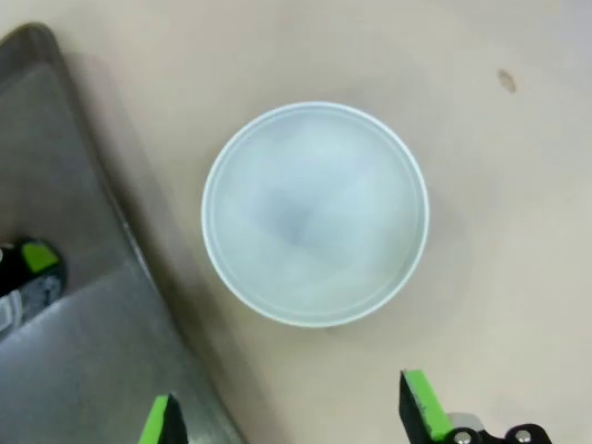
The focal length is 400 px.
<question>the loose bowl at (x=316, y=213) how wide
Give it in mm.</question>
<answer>That'd be about 111 millimetres.</answer>
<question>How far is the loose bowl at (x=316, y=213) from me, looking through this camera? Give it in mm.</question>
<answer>Maybe 238 millimetres.</answer>
